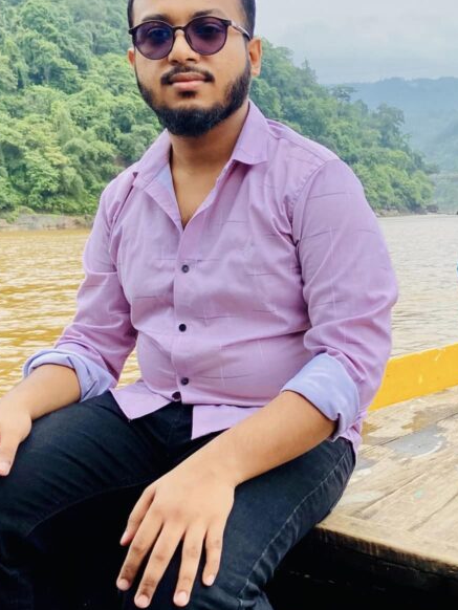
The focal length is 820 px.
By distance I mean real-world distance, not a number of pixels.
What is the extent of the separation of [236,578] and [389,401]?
1.30 meters

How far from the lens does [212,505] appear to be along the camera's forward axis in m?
1.02

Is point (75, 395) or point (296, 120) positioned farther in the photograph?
point (296, 120)

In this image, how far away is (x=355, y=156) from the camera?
65.5 metres

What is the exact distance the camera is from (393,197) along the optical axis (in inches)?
2530

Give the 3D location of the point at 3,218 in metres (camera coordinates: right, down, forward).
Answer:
(-8.91, -3.42, 33.15)

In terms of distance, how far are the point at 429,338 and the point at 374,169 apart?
195 feet

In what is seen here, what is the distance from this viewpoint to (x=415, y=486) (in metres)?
1.43

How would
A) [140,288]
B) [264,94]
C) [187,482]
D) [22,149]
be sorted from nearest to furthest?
[187,482] → [140,288] → [22,149] → [264,94]

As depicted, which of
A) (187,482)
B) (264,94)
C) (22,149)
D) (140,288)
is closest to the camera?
(187,482)

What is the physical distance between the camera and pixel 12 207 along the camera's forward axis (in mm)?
33771

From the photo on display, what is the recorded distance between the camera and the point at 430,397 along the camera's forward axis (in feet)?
7.37

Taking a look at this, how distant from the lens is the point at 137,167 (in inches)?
57.8

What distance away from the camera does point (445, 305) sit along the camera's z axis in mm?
9762

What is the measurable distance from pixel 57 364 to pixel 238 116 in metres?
0.51

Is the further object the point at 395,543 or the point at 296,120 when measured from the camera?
the point at 296,120

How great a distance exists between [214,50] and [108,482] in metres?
0.69

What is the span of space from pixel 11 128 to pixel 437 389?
125 feet

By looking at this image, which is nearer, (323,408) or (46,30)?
(323,408)

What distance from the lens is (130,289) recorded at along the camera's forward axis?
4.58 feet

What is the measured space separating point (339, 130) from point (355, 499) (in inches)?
2713

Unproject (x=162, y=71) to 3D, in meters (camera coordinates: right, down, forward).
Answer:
(-0.10, -0.37, 1.31)

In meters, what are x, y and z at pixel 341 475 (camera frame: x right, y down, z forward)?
(0.18, 0.27, 1.27)
